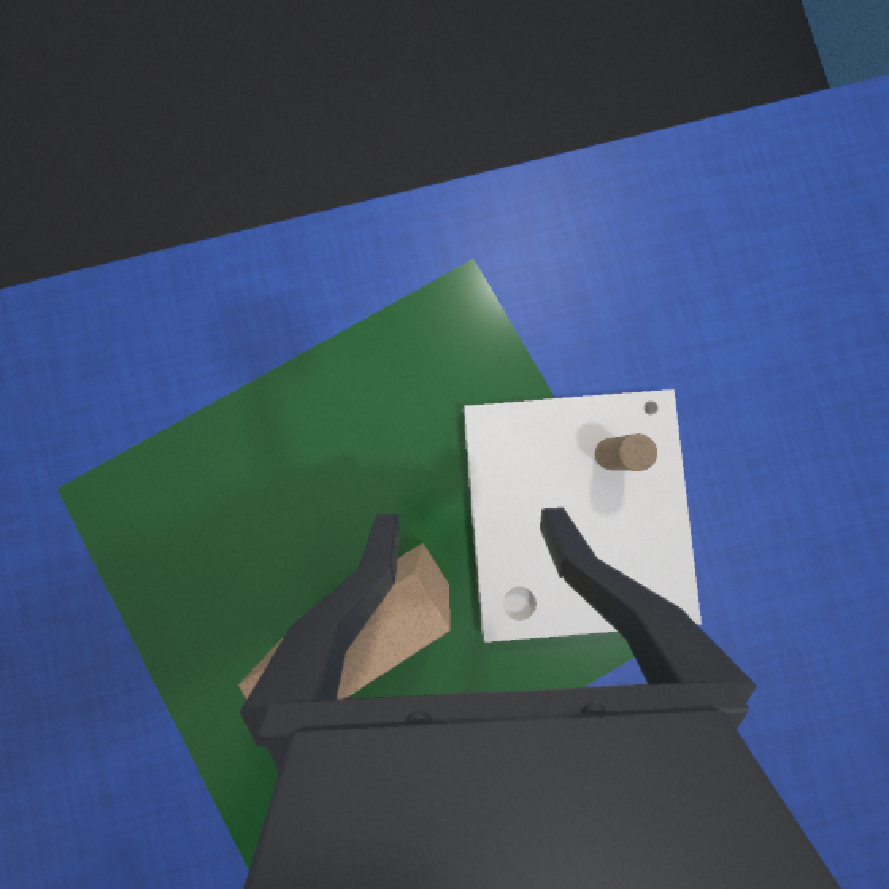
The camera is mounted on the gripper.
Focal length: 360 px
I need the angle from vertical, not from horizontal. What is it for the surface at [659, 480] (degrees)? 90
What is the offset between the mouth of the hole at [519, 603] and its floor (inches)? 0.3
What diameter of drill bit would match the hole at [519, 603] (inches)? 0.8
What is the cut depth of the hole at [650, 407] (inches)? 0.3
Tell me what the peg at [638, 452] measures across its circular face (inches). 0.8
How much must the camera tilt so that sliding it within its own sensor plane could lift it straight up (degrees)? 87
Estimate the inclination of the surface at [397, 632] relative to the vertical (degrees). 90
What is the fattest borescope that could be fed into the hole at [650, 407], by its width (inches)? 0.3
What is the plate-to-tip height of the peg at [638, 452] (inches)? 1.2
